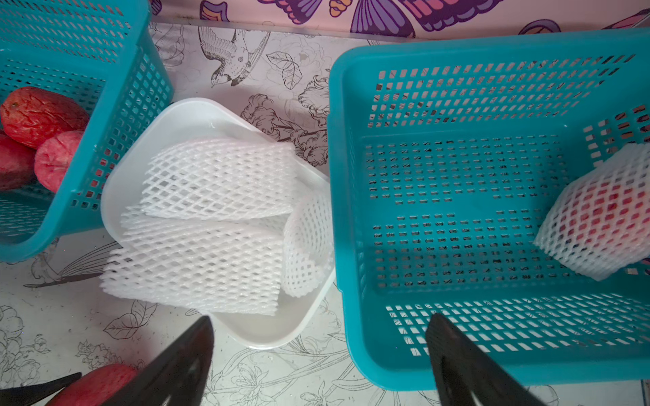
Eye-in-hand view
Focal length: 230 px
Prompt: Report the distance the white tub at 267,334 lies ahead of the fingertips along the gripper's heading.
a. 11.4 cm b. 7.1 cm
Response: b

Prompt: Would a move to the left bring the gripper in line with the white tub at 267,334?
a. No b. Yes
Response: b

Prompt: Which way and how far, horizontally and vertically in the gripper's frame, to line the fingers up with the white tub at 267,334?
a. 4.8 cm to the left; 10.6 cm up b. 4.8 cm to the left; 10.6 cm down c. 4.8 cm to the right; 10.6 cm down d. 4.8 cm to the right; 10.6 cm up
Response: b

